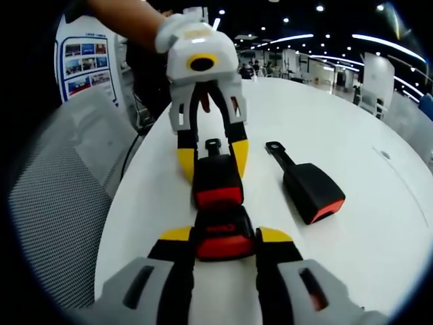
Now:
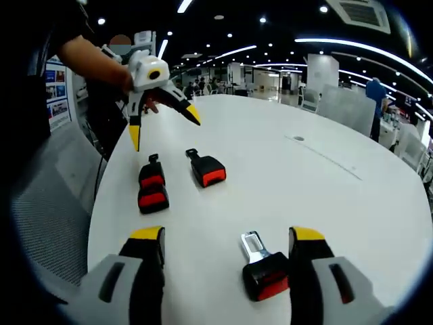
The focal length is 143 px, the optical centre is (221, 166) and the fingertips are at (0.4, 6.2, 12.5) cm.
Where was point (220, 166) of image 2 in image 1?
[340, 193]
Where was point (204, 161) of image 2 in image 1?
[314, 178]
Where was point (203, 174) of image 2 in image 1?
[322, 206]
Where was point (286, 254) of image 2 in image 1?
out of view
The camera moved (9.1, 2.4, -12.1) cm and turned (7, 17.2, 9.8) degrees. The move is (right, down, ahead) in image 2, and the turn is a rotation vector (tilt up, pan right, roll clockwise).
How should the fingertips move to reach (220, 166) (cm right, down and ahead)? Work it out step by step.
In image 1: (340, 193)
Lens distortion: too large to triangulate
Depth ≈ 25.5 cm
Right of the camera = (x - centre x) * depth / focal length = (220 - 221) * 25.5 / 143 = -0.2 cm
Down from the camera = (y - centre y) * depth / focal length = (166 - 166) * 25.5 / 143 = 0.0 cm
From the fingertips = (right, down, depth) - fingertips = (-0.2, 0.0, 25.5) - (0.4, 6.2, 12.5) = (-0.6, -6.2, 13.0) cm
Would closing now pinch that exact spot? no
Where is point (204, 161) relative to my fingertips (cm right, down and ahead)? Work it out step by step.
In image 1: (314, 178)
Lens distortion: too large to triangulate
Depth ≈ 27.8 cm
Right of the camera = (x - centre x) * depth / focal length = (204 - 221) * 27.8 / 143 = -3.3 cm
Down from the camera = (y - centre y) * depth / focal length = (161 - 166) * 27.8 / 143 = -1.0 cm
From the fingertips = (right, down, depth) - fingertips = (-3.3, -1.0, 27.8) - (0.4, 6.2, 12.5) = (-3.7, -7.2, 15.3) cm
Would closing now pinch that exact spot? no
